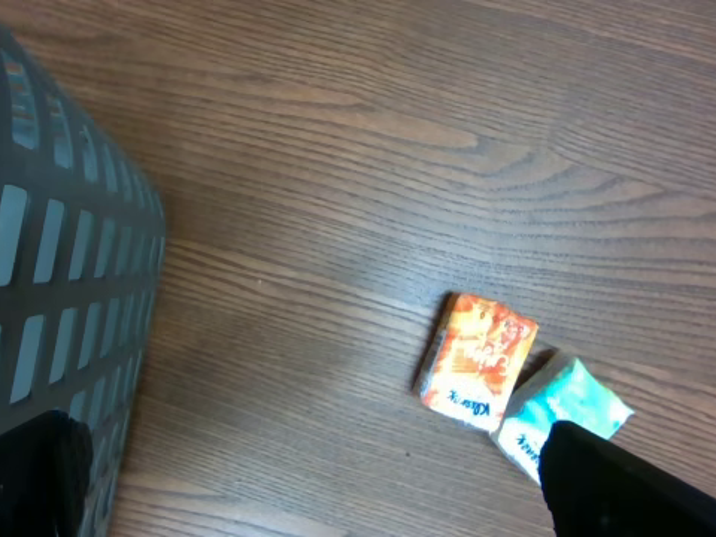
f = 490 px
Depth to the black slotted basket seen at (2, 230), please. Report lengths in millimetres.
120
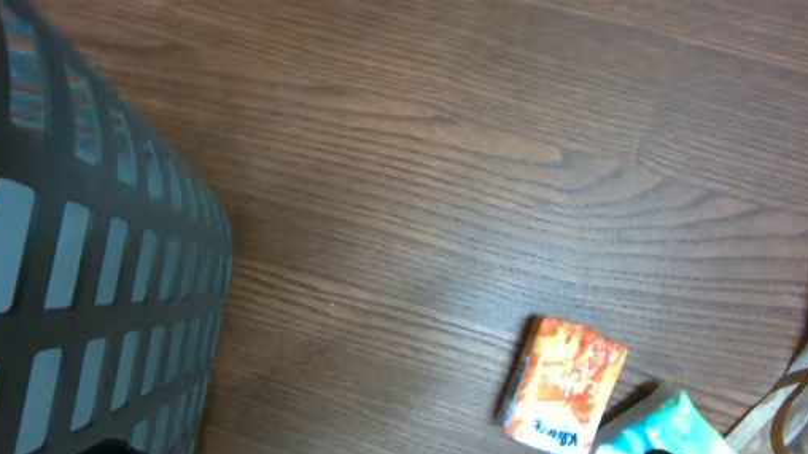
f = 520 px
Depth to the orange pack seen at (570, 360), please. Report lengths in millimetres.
305
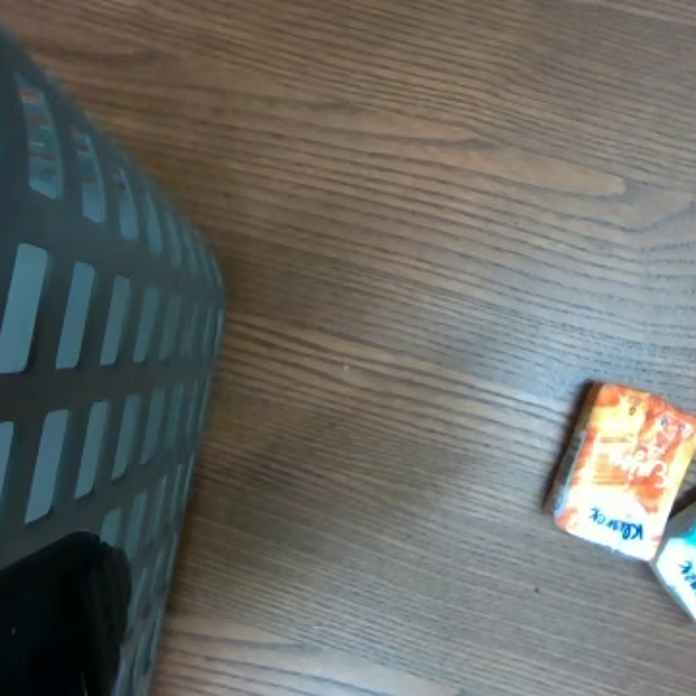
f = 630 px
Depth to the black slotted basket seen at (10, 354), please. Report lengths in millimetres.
128
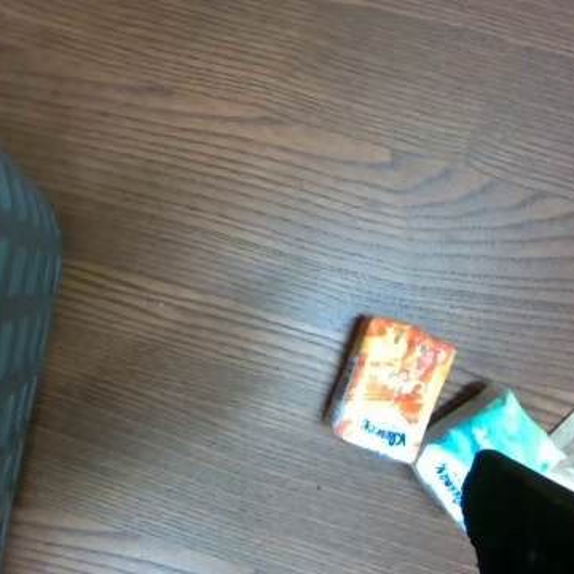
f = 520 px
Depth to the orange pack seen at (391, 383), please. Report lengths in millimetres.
305
